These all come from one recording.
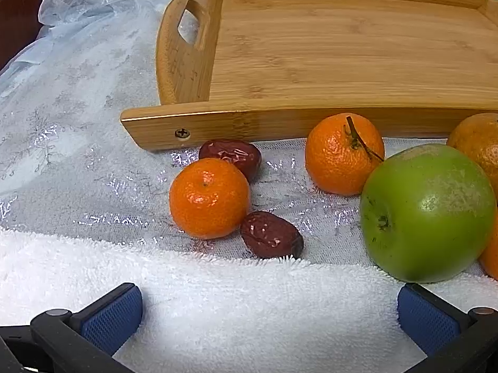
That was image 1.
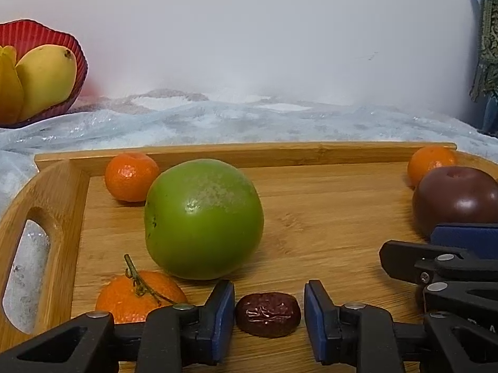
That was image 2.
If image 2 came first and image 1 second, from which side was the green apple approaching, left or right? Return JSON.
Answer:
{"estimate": "left"}
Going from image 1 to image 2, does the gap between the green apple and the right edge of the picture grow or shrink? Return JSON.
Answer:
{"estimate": "grow"}
